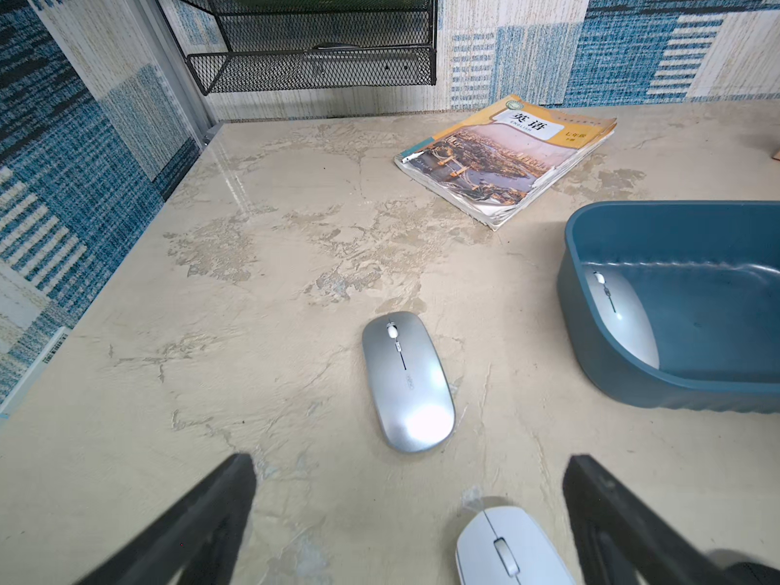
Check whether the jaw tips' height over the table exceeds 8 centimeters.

yes

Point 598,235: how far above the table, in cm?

3.9

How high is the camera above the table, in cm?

25.0

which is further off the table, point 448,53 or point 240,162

point 448,53

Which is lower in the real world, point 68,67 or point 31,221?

point 31,221

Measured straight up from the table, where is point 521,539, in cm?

2.0

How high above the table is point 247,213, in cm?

0.0

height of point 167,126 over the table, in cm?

1.7

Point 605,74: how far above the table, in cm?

2.6

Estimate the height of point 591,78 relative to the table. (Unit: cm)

2.1

